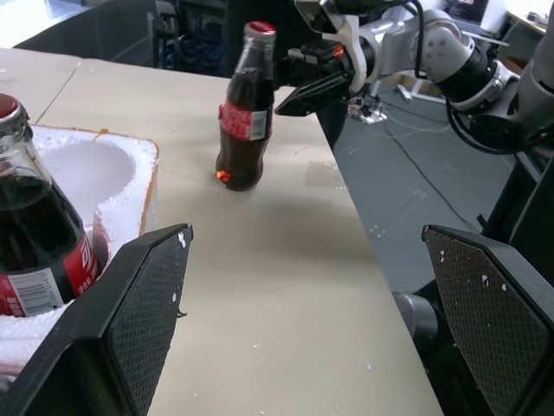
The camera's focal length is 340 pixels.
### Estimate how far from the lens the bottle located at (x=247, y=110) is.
Depth: 34.2cm.

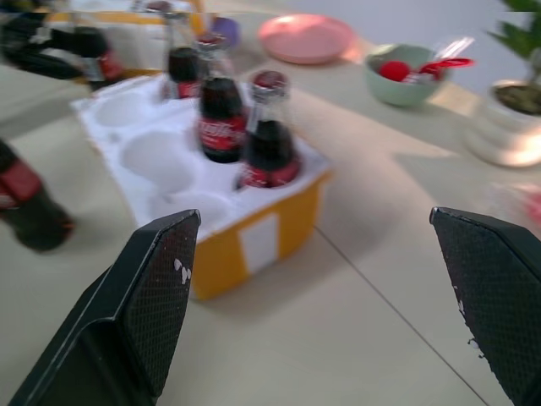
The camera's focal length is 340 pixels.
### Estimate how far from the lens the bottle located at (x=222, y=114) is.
Depth: 32.0cm.

